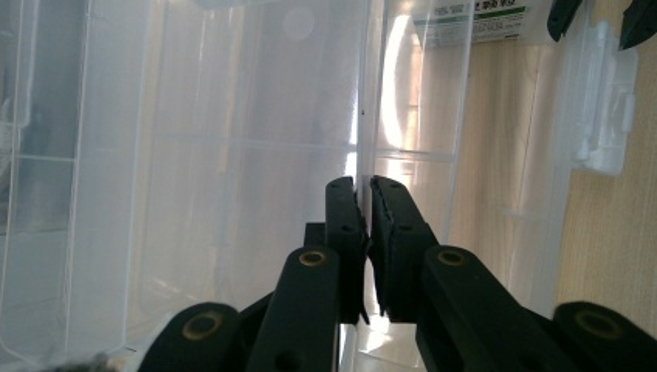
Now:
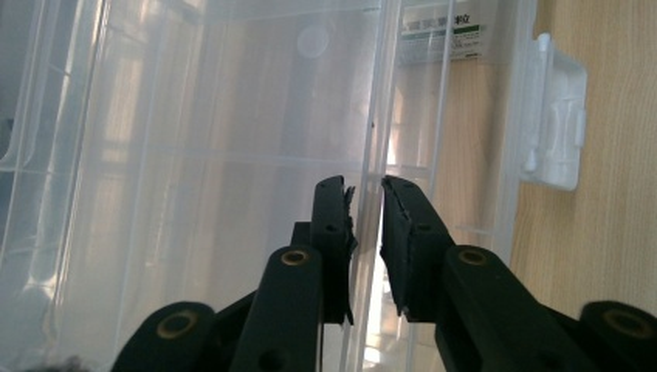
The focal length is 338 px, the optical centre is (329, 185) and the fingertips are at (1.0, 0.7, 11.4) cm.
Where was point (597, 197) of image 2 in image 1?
[636, 180]
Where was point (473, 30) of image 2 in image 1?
[518, 11]
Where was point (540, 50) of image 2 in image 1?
[598, 38]
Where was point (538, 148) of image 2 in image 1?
[591, 137]
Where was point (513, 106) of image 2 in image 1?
[566, 94]
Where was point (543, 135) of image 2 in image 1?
[596, 124]
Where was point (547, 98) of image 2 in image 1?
[602, 86]
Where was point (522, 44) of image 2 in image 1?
[579, 30]
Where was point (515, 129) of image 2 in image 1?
[567, 118]
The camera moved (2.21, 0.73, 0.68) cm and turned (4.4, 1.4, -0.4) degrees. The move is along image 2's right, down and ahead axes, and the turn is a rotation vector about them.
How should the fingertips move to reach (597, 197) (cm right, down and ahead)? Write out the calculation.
Same point in image 1: (636, 180)
Lens distortion: small
With the camera's turn undone = (636, 180) rotated by (-4.4, -1.4, 0.4) degrees = (622, 208)
Parallax in x = 622 - 597 = 25 px
Pixels from centre = 622 - 329 = 293 px
Depth = (focal length * move right - pixels from centre * move ahead) / parallax = (338 * 2.21 - 293 * 0.68) / 25 = (746.98 - 199.24) / 25 = 547.74 / 25 = 21.9 cm
Right of the camera ≈ 17.6 cm
Down from the camera ≈ 0.8 cm
From the fingertips = (right, down, depth) - fingertips = (17.6, 0.8, 21.9) - (1.0, 0.7, 11.4) = (16.6, 0.1, 10.5) cm
Is that point where the fingertips would close? no
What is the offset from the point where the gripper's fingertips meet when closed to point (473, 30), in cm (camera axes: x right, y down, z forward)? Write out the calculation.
Same point in image 1: (518, 11)
Lens distortion: small
With the camera's turn undone = (518, 11) rotated by (-4.4, -1.4, 0.4) degrees = (502, 46)
Parallax in x = 502 - 473 = 29 px
Pixels from centre = 502 - 329 = 173 px
Depth = (focal length * move right - pixels from centre * move ahead) / parallax = (338 * 2.21 - 173 * 0.68) / 29 = (746.98 - 117.64) / 29 = 629.34 / 29 = 21.7 cm
Right of the camera ≈ 9.4 cm
Down from the camera ≈ -10.1 cm
From the fingertips = (right, down, depth) - fingertips = (9.4, -10.1, 21.7) - (1.0, 0.7, 11.4) = (8.4, -10.8, 10.3) cm
Is that point where the fingertips would close? no
